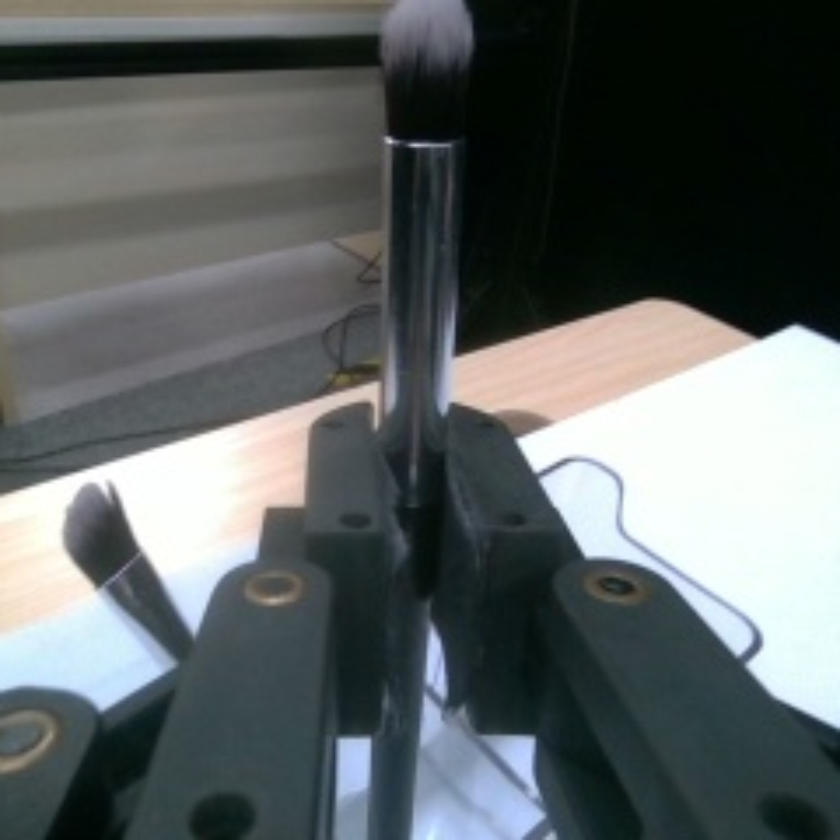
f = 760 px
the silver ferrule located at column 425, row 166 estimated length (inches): 1.6
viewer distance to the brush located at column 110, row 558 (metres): 0.118
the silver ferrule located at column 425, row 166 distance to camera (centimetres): 8.0
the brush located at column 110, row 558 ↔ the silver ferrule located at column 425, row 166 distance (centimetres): 7.6
